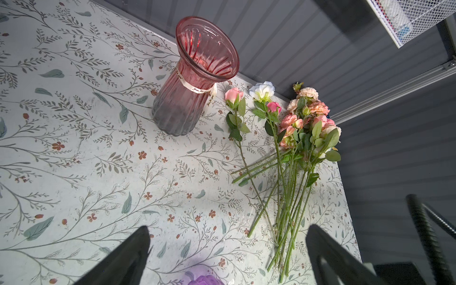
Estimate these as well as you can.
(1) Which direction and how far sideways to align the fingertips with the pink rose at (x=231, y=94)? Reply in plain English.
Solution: The left-right offset of the pink rose at (x=231, y=94) with respect to the end effector is 1.7 centimetres right.
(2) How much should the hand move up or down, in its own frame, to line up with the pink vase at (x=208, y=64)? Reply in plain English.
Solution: The gripper's vertical error to the pink vase at (x=208, y=64), expressed in its own frame, is 7.6 centimetres up.
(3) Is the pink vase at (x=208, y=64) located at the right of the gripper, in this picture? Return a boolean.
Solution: False
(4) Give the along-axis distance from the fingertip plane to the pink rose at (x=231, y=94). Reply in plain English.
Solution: In the gripper's forward direction, the gap from the tips to the pink rose at (x=231, y=94) measures 43.1 centimetres.
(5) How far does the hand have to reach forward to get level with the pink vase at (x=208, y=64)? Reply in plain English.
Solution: Only counting the approach direction, the pink vase at (x=208, y=64) is forward of the fingertip plane by 24.6 centimetres.
